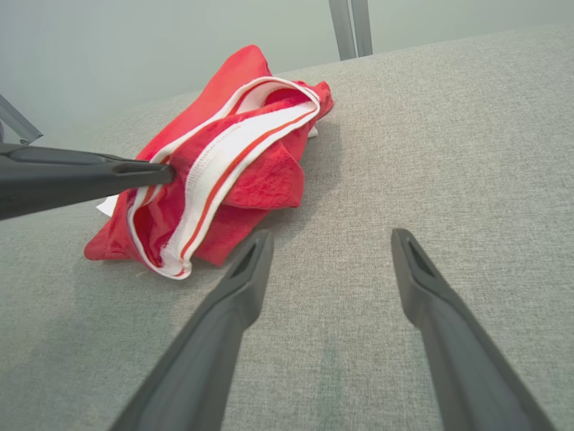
Kindly provide the distance between the spot at pixel (363, 221) and the spot at pixel (142, 240). Give it in cm. Reply in plain English. About 14 cm.
Depth estimate for the spot at pixel (231, 188), please. Give it in cm. Reply in plain English. It's about 18 cm away.
Camera-to-spot at pixel (571, 348) range? Give it in cm. Reply in plain English. Around 12 cm.
What's the distance to the spot at pixel (313, 154) from the camera position? Give it in cm. Reply in plain English. Somewhere near 26 cm.
From this vantage point, how far off is the spot at pixel (142, 240)? Give it in cm. Reply in plain English. Somewhere near 20 cm.
I want the one farther from the camera, the spot at pixel (363, 221) or the spot at pixel (535, 287). Reply in plain English. It would be the spot at pixel (363, 221).
